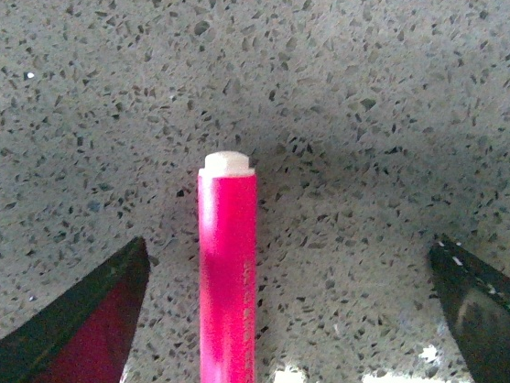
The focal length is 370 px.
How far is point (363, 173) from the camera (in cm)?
10.3
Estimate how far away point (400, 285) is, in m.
0.103
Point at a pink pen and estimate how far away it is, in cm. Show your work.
Pixel: (228, 200)
Edges: (200, 267), (255, 267)
Apparent size = 255 − 200 = 55 px
Actual size ≈ 1.5 cm
Depth = focal length × actual size / apparent size = 370 × 1.5 / 55 = 10.1 cm
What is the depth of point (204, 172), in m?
0.098
